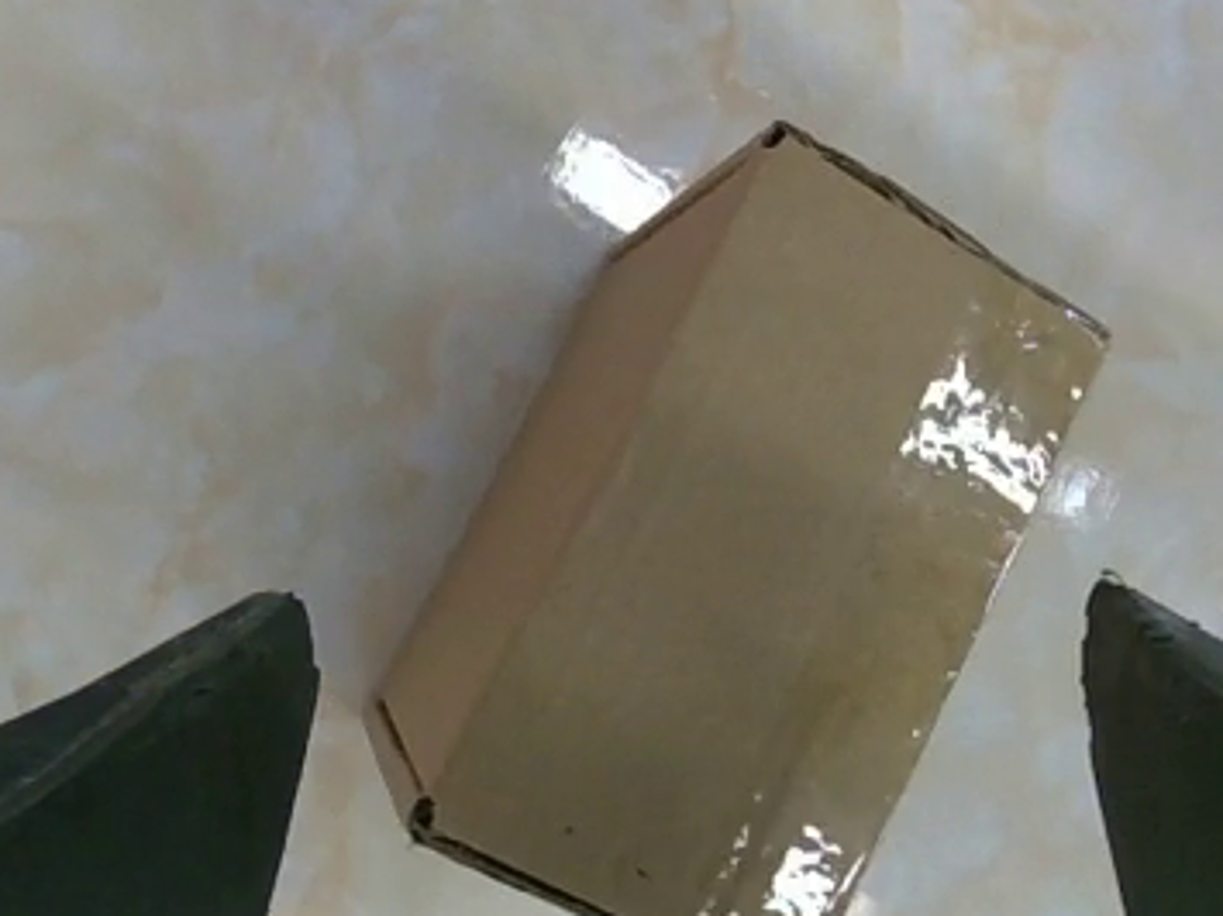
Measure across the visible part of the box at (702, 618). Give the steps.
True span ~ 10.9 cm
Opposite edges: (562, 900), (912, 201)
Span in the image = sqrt((912 - 562)**2 + (900 - 201)**2) = 782 px
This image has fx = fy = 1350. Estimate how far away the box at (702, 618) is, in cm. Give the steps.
Distance from the camera = focal length * true span / span in the image = 1350 * 10.9 / 782 = 18.8 cm
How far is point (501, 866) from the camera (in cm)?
17.7
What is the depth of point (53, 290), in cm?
25.7
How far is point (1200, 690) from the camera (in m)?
0.113
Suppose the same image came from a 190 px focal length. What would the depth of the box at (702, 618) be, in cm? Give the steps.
Distance from the camera = focal length * true span / span in the image = 190 * 10.9 / 782 = 2.6 cm
